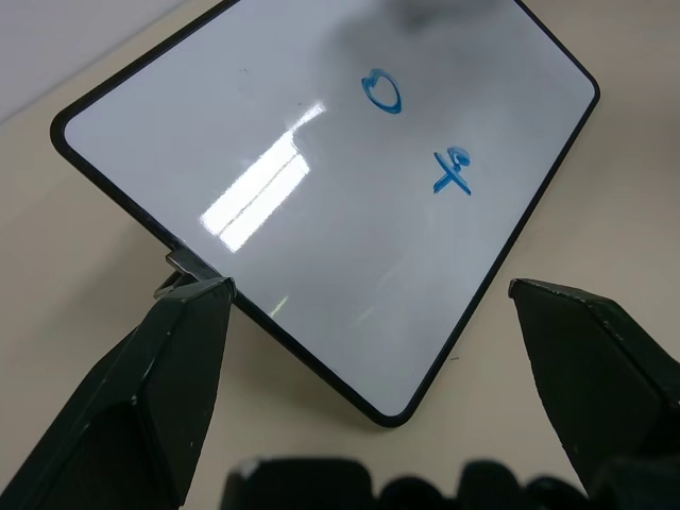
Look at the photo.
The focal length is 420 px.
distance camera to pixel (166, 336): 68mm
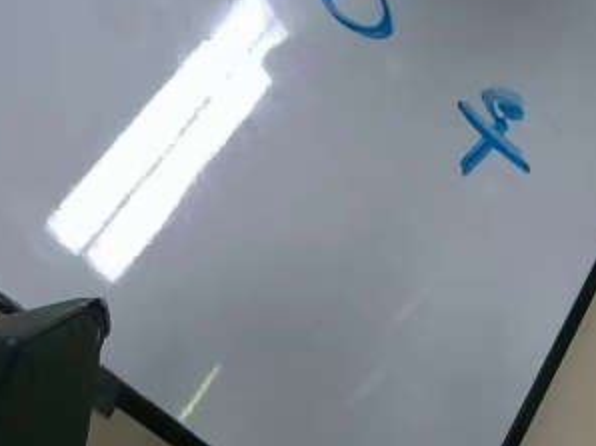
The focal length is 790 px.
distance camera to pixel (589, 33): 258mm
